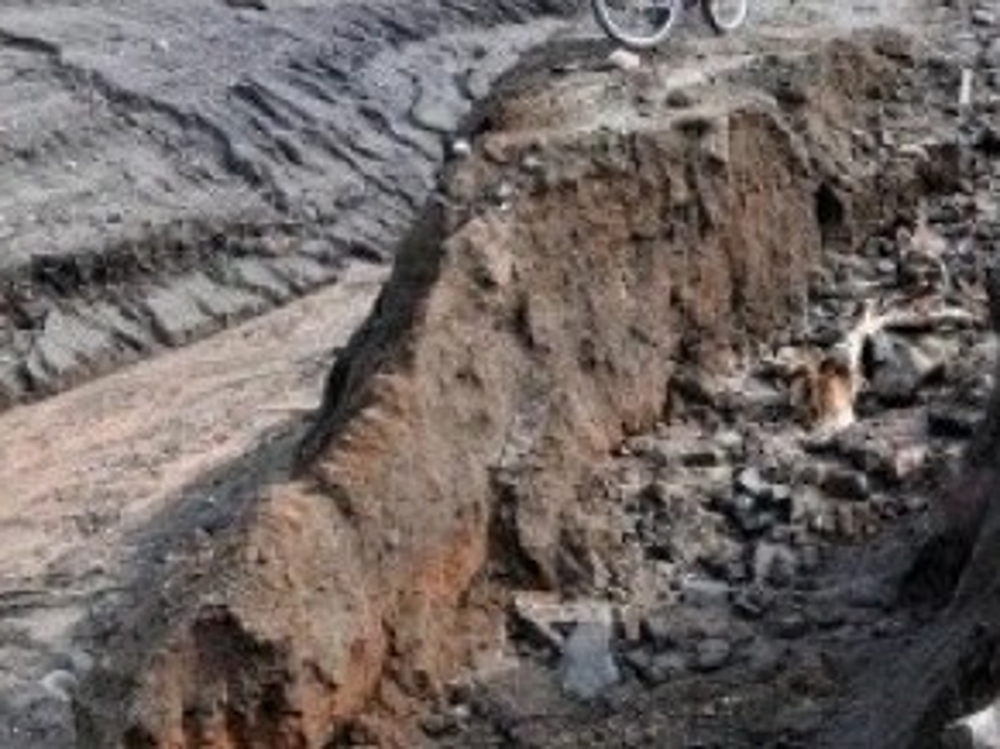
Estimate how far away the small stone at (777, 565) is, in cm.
657.8
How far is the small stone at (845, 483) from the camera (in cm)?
680.5
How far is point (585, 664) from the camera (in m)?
6.387
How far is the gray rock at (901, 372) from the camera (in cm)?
732.8
